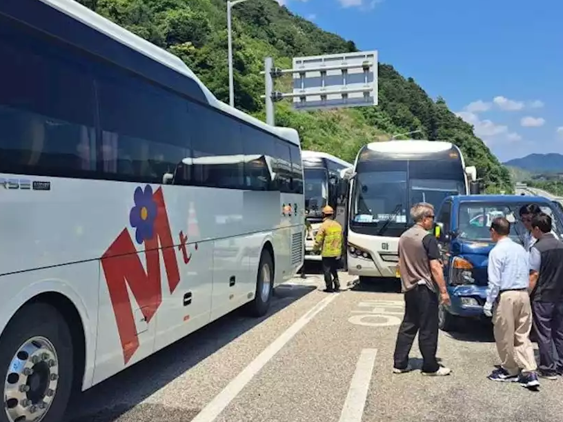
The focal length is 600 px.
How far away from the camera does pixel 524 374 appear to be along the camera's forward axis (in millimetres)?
6287

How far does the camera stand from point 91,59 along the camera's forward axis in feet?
17.2

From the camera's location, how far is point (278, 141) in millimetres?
11886

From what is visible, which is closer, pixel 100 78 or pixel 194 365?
pixel 100 78

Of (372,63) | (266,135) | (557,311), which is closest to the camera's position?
(557,311)

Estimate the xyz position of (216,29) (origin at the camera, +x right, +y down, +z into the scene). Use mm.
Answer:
(-7254, -20193, 66388)

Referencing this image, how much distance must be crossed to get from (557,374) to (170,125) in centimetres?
507

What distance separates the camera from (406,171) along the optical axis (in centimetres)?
1346

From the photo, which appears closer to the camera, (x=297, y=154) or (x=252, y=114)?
(x=297, y=154)

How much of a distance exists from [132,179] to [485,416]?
3897 mm

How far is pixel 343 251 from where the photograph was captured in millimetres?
14661

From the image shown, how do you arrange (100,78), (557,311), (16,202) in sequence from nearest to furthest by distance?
(16,202)
(100,78)
(557,311)

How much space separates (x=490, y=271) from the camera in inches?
263

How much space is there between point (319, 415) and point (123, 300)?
205cm

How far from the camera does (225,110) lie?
28.1 ft

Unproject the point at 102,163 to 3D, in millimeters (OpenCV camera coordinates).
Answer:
(-1552, -420, 5265)

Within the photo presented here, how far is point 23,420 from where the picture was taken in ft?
14.4

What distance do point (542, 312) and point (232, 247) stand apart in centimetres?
424

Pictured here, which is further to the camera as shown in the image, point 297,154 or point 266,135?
point 297,154

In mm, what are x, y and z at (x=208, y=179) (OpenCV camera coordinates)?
(-942, -408, 7757)

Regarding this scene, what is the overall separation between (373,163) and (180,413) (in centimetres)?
924

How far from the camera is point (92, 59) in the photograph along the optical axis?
17.2 feet

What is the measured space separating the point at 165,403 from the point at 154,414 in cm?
30
